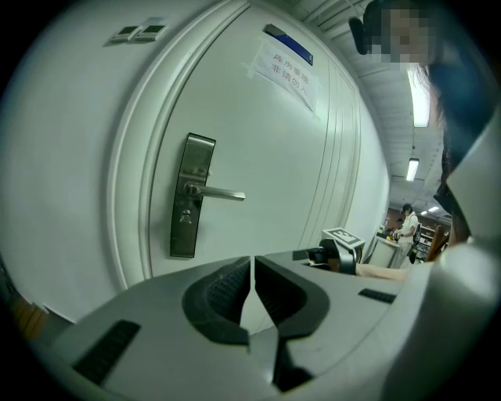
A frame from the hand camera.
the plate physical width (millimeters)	68
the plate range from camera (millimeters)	285
